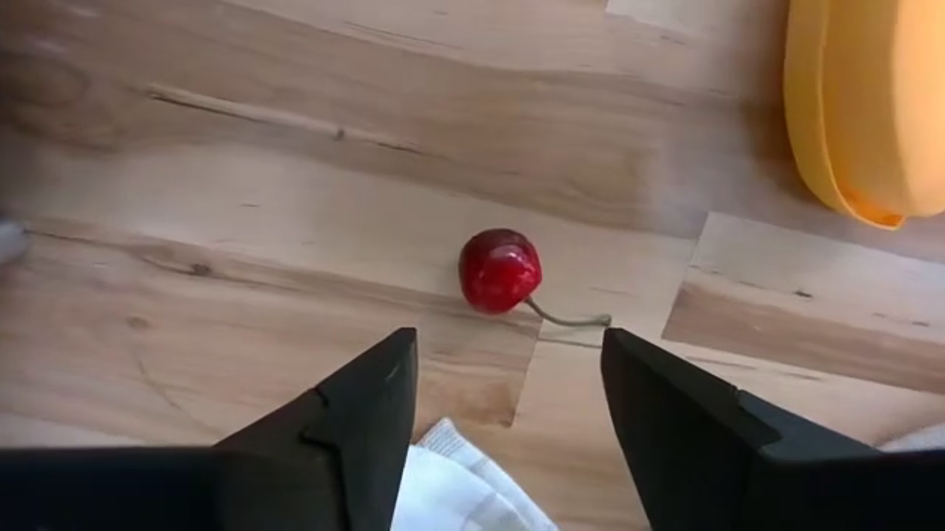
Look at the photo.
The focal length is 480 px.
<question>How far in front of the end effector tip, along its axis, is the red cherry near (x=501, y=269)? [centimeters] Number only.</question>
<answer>3.0</answer>
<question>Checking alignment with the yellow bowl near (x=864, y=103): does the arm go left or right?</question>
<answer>right</answer>
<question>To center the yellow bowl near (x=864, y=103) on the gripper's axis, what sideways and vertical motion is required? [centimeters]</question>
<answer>right: 8.0 and up: 5.4</answer>
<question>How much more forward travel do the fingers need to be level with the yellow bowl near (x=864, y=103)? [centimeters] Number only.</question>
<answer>2.0</answer>
